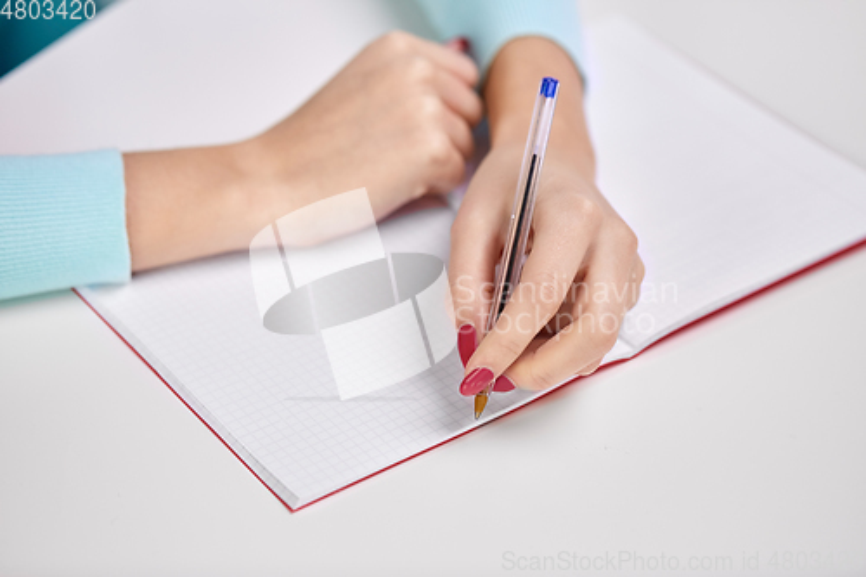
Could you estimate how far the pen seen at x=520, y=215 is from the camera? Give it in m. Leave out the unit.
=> 0.489
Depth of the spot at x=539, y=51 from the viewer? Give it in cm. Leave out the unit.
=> 64.9
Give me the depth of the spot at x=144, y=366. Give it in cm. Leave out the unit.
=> 51.6
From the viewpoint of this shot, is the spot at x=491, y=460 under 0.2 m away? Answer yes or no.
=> No.
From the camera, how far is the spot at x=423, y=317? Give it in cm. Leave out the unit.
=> 52.2
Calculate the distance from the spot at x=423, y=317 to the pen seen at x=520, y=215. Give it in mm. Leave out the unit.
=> 65
